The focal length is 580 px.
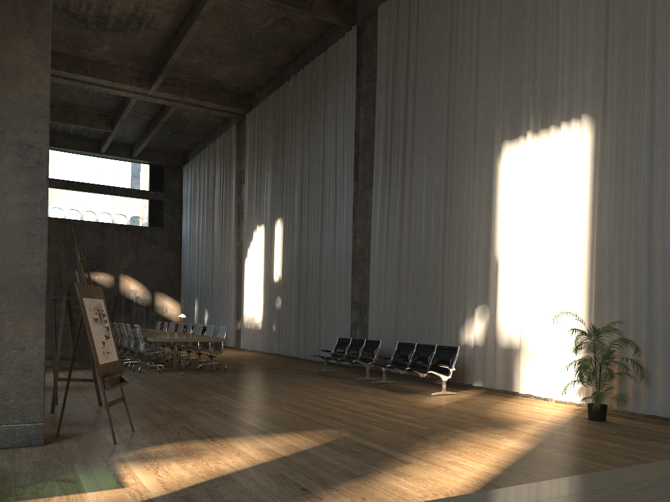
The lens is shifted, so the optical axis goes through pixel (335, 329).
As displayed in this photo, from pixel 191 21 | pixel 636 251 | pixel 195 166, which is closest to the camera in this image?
pixel 636 251

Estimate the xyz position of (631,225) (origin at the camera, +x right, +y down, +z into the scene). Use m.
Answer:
(4.13, -1.43, 7.99)

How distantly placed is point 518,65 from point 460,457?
756 cm

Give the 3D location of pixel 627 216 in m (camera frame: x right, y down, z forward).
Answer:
(4.10, -1.58, 8.05)

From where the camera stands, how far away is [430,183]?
1184cm

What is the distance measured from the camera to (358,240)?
573 inches

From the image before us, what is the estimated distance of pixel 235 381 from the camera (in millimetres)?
11102

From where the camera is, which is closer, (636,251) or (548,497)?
(548,497)

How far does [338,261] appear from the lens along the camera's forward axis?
15.1 metres

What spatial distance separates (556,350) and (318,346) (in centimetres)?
792

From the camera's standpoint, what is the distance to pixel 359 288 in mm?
14483

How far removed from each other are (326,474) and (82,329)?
4429 millimetres

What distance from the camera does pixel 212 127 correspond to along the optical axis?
24753mm

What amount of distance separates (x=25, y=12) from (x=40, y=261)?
88.0 inches

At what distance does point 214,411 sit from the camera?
24.8 feet

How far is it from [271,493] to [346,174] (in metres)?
11.9

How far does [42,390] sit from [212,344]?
19617mm

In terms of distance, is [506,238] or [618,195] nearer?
[618,195]

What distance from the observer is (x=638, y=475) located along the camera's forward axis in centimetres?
356

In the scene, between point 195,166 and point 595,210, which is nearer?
point 595,210

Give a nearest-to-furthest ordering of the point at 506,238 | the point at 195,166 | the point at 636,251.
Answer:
the point at 636,251 → the point at 506,238 → the point at 195,166

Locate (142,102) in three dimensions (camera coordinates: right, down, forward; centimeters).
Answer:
(-736, -867, 2205)

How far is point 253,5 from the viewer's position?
589 inches
